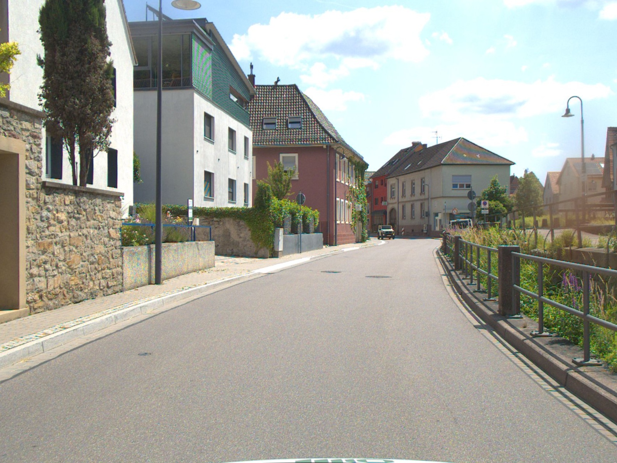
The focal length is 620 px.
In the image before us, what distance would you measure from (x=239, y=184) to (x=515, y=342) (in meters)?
31.1

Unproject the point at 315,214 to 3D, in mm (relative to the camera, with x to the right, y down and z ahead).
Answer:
(442, -1059, 39968)

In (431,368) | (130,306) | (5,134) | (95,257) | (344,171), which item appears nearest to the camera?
(431,368)

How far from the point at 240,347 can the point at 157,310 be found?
3.71 meters

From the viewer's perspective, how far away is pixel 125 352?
288 inches

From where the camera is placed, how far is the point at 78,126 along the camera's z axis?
38.8ft

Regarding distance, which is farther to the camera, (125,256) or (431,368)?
(125,256)

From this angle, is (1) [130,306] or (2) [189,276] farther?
(2) [189,276]

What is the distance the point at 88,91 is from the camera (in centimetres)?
1151

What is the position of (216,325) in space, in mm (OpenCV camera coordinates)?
(-1382, 1341, 9392)

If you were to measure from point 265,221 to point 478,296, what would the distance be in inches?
629

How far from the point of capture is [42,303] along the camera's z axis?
375 inches

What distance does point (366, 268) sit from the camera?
22222 mm

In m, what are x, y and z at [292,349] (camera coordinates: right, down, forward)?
(-0.20, 1.38, 7.65)

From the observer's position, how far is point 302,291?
14.1 m

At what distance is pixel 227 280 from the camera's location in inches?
634

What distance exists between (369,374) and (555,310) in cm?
371

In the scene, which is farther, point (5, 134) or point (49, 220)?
point (49, 220)

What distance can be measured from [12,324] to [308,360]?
13.5ft

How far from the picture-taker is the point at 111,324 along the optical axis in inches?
369

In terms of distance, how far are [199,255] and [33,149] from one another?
980cm

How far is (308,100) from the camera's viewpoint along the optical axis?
2174 inches

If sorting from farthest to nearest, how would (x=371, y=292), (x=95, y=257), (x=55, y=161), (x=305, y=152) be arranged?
(x=305, y=152)
(x=55, y=161)
(x=371, y=292)
(x=95, y=257)
